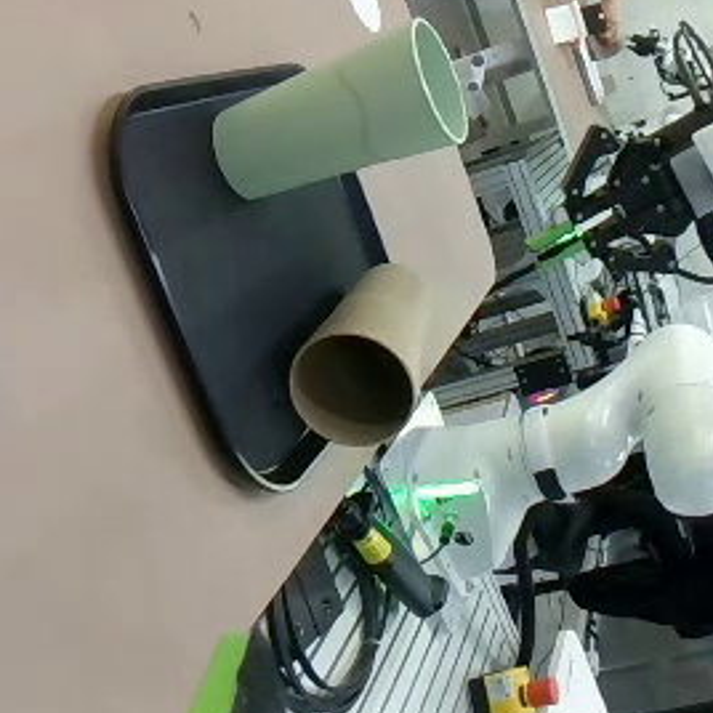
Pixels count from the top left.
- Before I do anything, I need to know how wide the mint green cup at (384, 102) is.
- 7.1 cm.
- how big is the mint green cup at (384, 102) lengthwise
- 17.1 cm.
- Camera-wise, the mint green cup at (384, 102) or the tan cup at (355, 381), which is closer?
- The mint green cup.
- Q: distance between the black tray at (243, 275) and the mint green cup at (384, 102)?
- 15.1 cm.
